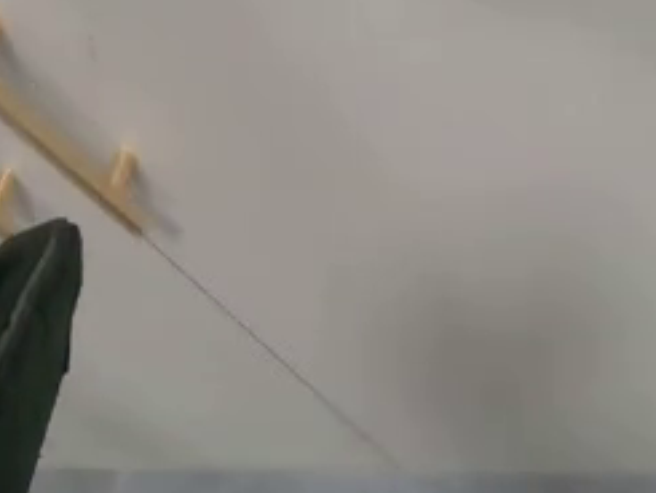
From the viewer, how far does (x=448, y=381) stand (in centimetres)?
60.8

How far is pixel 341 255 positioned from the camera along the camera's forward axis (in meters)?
0.483

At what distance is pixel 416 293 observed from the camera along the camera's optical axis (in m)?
0.505

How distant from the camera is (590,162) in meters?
0.379

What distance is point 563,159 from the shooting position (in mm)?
381

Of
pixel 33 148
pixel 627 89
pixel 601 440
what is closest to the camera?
pixel 627 89

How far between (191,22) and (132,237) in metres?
0.185

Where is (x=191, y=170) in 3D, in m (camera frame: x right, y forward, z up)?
(-0.068, 0.439, 0.037)

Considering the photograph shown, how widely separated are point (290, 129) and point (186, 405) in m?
0.401

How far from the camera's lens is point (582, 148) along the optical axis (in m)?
0.373

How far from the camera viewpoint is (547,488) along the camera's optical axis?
0.841 metres

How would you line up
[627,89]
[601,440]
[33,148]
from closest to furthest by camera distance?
[627,89]
[33,148]
[601,440]

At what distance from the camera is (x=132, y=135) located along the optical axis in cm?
42.1

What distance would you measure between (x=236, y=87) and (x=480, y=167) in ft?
0.373

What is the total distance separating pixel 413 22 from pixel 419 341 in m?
0.273

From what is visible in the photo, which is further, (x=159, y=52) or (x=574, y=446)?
(x=574, y=446)

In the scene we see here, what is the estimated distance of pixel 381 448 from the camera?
2.456 ft

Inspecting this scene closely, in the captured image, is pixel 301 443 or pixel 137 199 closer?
pixel 137 199

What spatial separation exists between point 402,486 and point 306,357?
0.359 m

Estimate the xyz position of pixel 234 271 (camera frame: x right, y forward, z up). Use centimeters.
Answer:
(-5.5, 52.0, -1.5)

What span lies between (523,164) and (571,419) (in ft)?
0.988

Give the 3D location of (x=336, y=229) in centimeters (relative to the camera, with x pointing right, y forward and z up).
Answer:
(0.4, 46.2, 0.9)

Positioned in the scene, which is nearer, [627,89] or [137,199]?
[627,89]
